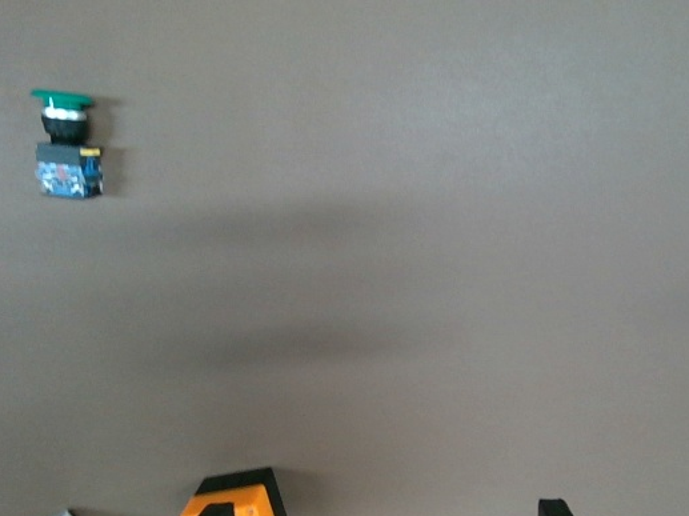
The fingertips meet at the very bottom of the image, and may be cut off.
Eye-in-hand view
What's the remaining forward stroke to the green cap? A rough figure will do. Reply in plain English.
The remaining forward travel before the fingers are even with the green cap is 25 cm.
How far is the green cap laterally from where the fingertips are? A rough figure will do. Reply in plain English.
The horizontal offset in the image from the tool tip to the green cap is 27 cm to the left.
From the wrist camera's point of view, how high or low is the green cap relative to the gripper's aim? A rough figure will do. Reply in plain English.
According to the wrist camera, the green cap sits relative to the claw's center line at 20 cm up.
